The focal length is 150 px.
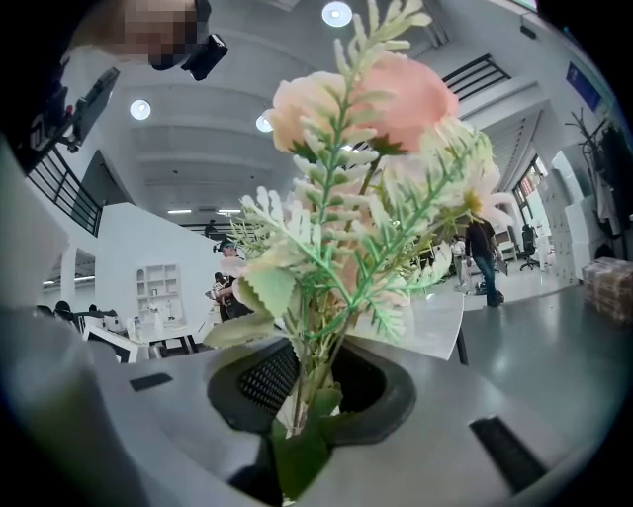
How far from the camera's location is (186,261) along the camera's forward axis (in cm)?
254.9

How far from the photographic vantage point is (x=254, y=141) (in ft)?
12.598

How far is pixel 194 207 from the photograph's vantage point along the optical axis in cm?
497.3

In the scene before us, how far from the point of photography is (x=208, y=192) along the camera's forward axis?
4750mm

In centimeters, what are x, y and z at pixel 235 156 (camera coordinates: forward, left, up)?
(407.3, 269.3, 333.0)

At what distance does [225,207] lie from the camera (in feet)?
19.011

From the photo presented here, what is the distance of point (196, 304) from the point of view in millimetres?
2415

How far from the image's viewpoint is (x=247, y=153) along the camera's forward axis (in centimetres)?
416.6

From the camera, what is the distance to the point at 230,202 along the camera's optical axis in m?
5.714

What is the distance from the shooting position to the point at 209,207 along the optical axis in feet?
17.681

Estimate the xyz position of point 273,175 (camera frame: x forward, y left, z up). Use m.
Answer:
(5.382, 1.718, 3.222)

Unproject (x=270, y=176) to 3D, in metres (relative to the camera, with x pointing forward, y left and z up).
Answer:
(5.404, 1.846, 3.199)
